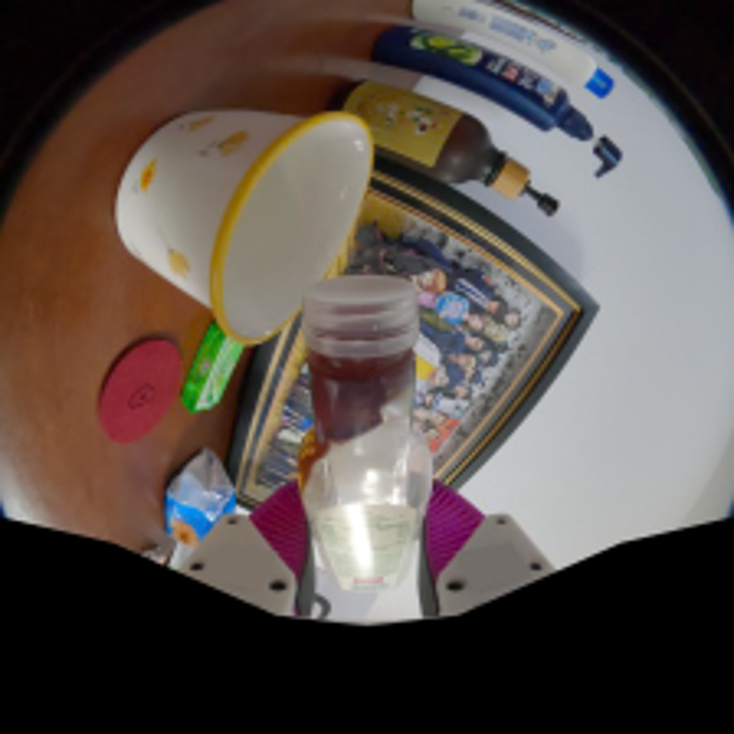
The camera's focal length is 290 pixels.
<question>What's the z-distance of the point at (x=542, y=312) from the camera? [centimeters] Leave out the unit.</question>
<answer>29.3</answer>
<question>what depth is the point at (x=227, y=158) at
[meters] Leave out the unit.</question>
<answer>0.054</answer>
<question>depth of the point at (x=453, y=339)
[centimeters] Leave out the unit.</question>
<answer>31.4</answer>
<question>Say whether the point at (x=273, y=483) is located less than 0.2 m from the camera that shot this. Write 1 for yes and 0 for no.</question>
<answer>0</answer>
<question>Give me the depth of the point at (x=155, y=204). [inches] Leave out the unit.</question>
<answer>2.4</answer>
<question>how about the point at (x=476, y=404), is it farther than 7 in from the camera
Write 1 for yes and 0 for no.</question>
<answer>1</answer>
